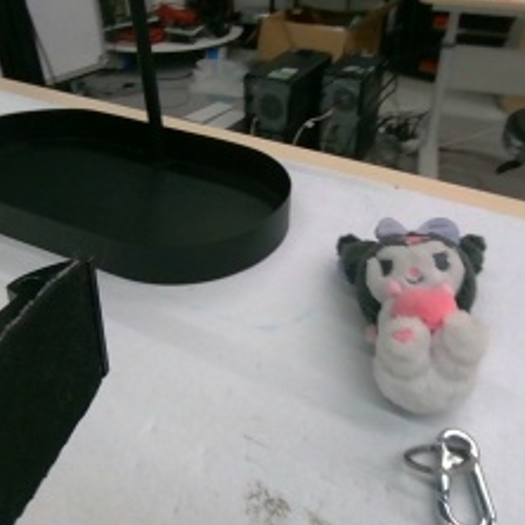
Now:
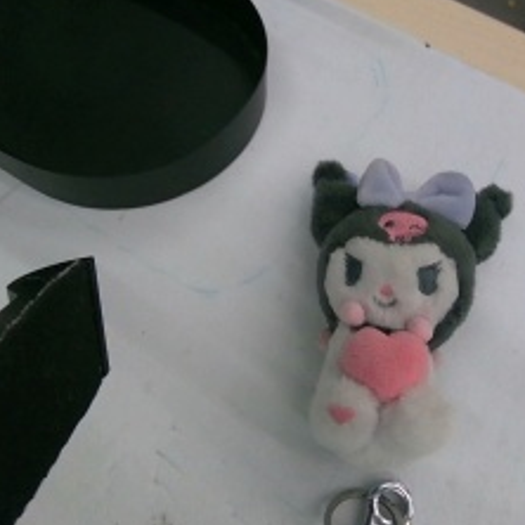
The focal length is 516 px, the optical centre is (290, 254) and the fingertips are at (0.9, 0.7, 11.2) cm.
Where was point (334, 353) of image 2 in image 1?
[385, 313]
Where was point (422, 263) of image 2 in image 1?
[434, 251]
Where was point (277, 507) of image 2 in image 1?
[359, 467]
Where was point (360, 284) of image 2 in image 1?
[393, 272]
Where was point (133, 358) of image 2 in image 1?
[213, 373]
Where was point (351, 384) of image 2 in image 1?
[404, 318]
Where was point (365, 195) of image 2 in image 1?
[381, 231]
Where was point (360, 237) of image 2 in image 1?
[386, 246]
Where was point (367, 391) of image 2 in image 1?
[418, 320]
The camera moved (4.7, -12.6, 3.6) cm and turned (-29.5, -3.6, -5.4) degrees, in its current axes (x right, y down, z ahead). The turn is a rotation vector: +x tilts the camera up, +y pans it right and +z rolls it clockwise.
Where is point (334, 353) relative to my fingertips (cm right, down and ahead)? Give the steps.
In image 1: (385, 313)
Lens distortion: small
Corrected for the turn = (385, 313) rotated by (29.5, 3.6, 5.4) degrees = (435, 46)
Shift in y = 46 − 353 = -307 px
Pixels from centre = 46 − 254 = -208 px
Depth = (focal length × move down − pixels from centre × move ahead) ÷ shift = (516 × (-12.6) − (-208) × 3.6) ÷ (-307) = (-6501.6 − (-748.8)) ÷ (-307) = -5752.8 ÷ (-307) = 18.7 cm
Right of the camera = (x − centre x) × depth ÷ focal length = (334 − 290) × 18.7 ÷ 516 = 1.6 cm
Down from the camera = (y − centre y) × depth ÷ focal length = (353 − 254) × 18.7 ÷ 516 = 3.6 cm
Offset = (right, down, depth) − fingertips = (1.6, 3.6, 18.7) − (0.9, 0.7, 11.2) = (0.7, 2.9, 7.5) cm
Between the fingers? no
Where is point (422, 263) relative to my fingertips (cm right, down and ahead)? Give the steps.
In image 1: (434, 251)
Lens distortion: small
Corrected for the turn = (434, 251) rotated by (29.5, 3.6, 5.4) degrees = (508, -26)
Shift in y = -26 − 263 = -289 px
Pixels from centre = -26 − 254 = -280 px
Depth = (focal length × move down − pixels from centre × move ahead) ÷ shift = (516 × (-12.6) − (-280) × 3.6) ÷ (-289) = (-6501.6 − (-1008)) ÷ (-289) = -5493.6 ÷ (-289) = 19.0 cm
Right of the camera = (x − centre x) × depth ÷ focal length = (422 − 290) × 19.0 ÷ 516 = 4.9 cm
Down from the camera = (y − centre y) × depth ÷ focal length = (263 − 254) × 19.0 ÷ 516 = 0.3 cm
Offset = (right, down, depth) − fingertips = (4.9, 0.3, 19.0) − (0.9, 0.7, 11.2) = (4.0, -0.4, 7.8) cm
Between the fingers? no
